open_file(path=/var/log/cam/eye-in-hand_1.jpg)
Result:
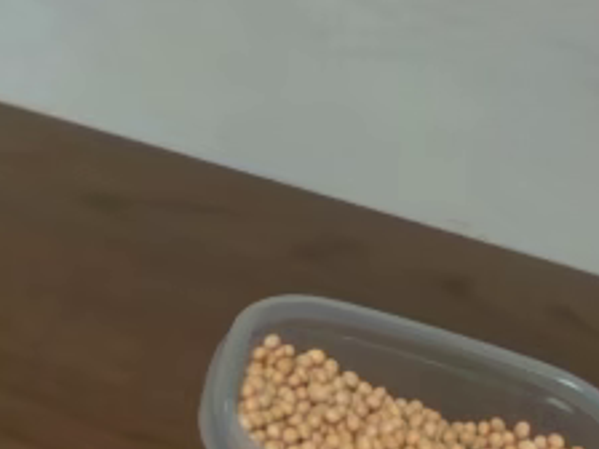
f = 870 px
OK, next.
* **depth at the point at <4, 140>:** 22.0 inches
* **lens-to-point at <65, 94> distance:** 23.8 inches
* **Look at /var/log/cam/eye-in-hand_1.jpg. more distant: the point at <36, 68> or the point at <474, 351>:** the point at <36, 68>
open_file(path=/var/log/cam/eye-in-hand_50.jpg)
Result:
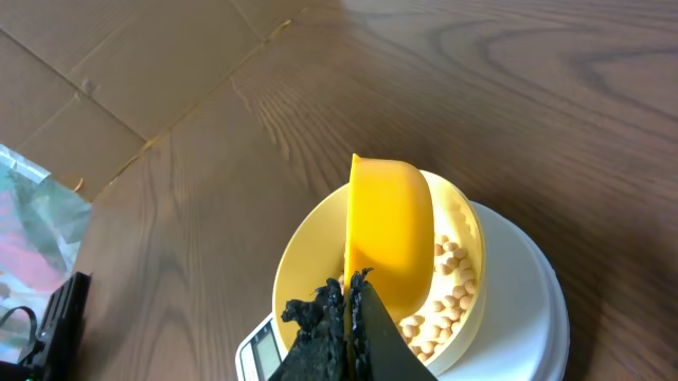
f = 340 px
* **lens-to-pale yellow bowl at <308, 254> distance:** 8.7 inches
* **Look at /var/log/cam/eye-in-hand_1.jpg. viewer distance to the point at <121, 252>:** 18.6 inches
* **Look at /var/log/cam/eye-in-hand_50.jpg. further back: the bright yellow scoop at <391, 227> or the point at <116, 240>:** the point at <116, 240>
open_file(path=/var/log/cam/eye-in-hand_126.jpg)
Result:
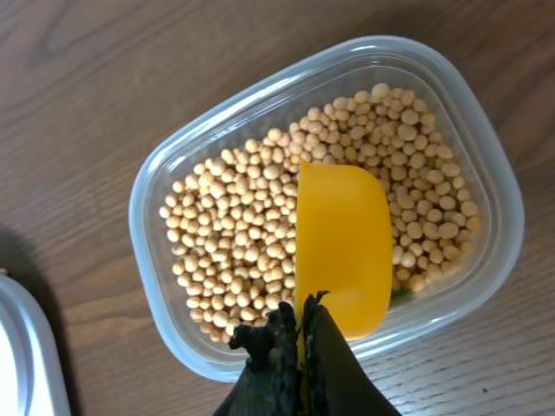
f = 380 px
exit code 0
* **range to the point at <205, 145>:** 7.1 inches
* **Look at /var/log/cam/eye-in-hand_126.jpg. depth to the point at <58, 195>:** 11.9 inches
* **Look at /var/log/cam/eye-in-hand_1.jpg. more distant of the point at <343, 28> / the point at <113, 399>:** the point at <343, 28>
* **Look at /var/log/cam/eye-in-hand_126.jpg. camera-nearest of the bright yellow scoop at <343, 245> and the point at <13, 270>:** the bright yellow scoop at <343, 245>
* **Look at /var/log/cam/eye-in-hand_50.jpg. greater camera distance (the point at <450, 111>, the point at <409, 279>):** the point at <450, 111>
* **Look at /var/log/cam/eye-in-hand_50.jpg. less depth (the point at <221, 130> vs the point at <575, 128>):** the point at <575, 128>
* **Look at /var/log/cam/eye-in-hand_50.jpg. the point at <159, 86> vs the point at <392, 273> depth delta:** 26.7 inches
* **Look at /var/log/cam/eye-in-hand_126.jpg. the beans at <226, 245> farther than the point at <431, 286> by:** 1.5 inches
